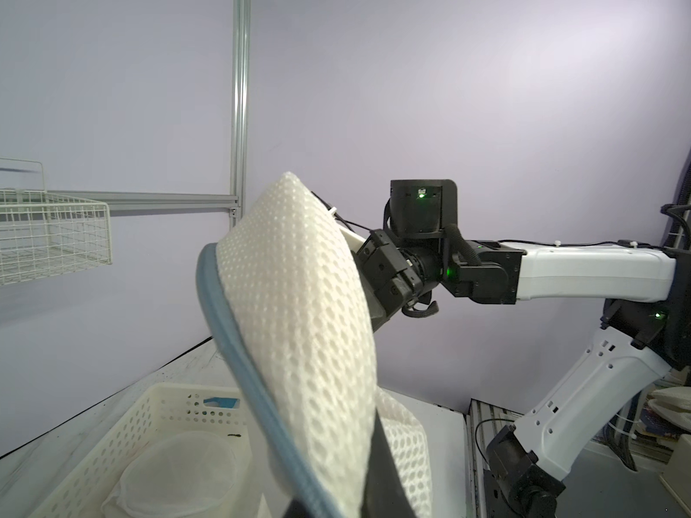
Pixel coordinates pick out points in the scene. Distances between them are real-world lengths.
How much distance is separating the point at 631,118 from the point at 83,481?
1.046m

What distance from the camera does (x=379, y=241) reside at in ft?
0.838

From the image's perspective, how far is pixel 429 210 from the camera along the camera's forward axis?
1.001 feet

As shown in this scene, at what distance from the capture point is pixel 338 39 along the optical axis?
68.3 cm

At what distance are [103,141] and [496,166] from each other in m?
0.763

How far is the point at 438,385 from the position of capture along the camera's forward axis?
0.768m

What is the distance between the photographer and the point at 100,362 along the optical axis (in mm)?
595

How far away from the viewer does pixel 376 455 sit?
7.0cm

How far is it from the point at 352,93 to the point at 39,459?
34.20 inches

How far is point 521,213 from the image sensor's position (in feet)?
2.056

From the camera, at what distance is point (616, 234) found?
0.577 m

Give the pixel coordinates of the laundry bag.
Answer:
(301, 314)

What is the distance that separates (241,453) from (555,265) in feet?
1.868

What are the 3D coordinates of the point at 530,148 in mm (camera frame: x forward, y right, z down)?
(596, 390, -217)

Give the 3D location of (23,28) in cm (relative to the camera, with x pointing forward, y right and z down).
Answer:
(41.3, -44.7, -30.0)

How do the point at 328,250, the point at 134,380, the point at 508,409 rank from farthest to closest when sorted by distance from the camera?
the point at 508,409 → the point at 134,380 → the point at 328,250

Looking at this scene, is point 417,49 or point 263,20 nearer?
point 417,49

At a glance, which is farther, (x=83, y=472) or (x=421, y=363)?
(x=421, y=363)
